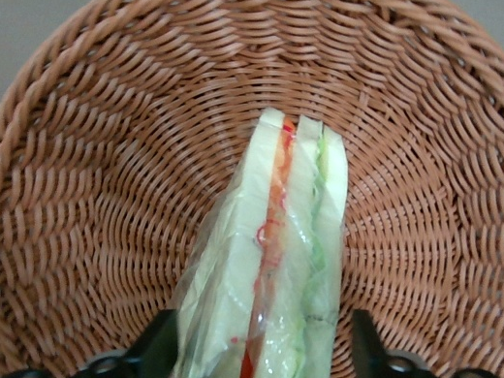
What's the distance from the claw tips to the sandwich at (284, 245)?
4.2 cm.
